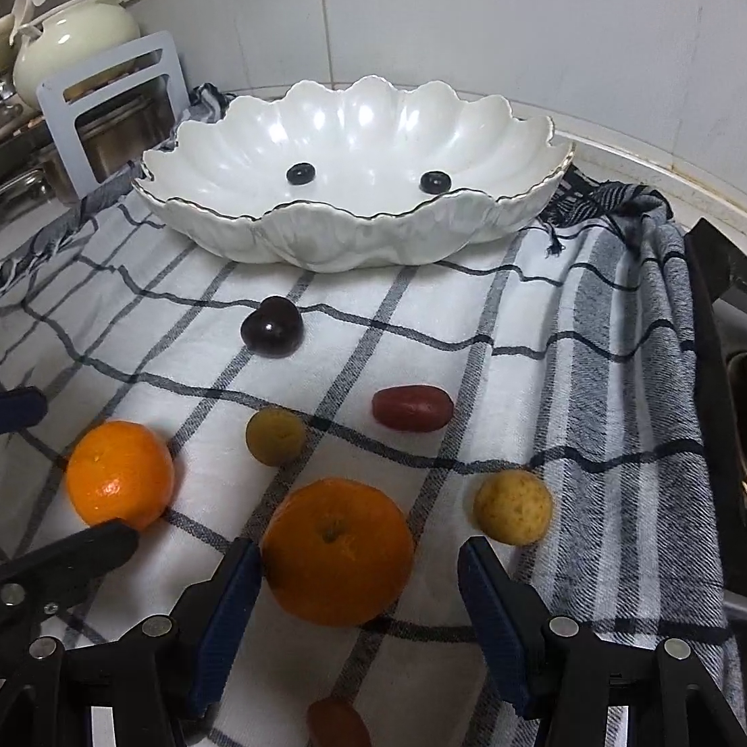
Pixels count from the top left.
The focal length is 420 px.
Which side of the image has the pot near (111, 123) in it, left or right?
left
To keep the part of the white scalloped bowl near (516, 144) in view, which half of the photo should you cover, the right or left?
left
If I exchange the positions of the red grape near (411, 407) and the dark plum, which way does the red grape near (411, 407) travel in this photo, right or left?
left
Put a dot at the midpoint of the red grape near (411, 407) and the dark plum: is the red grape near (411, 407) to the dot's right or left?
right
